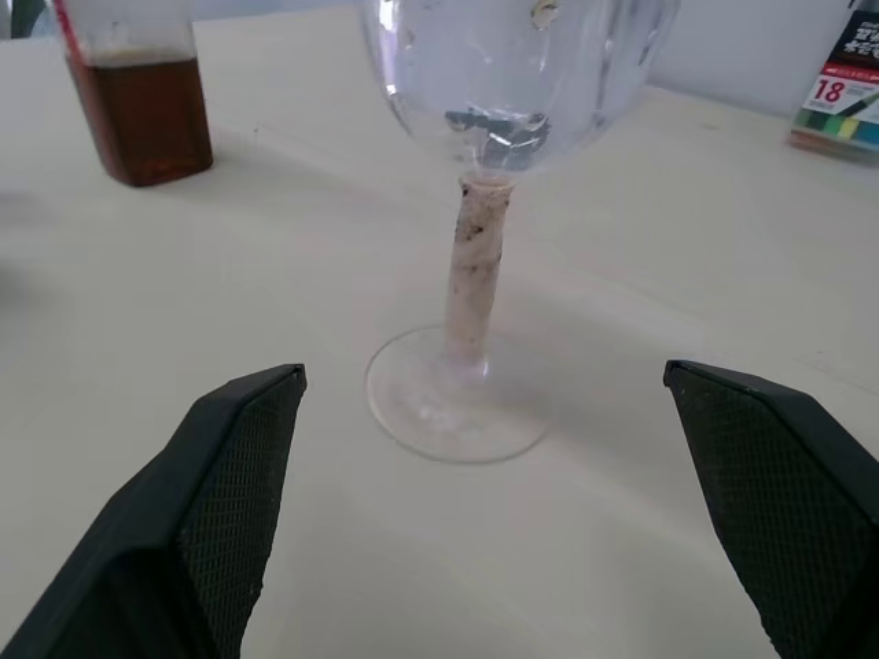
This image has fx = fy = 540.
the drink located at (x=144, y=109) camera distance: 28 cm
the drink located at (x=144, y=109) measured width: 6 cm
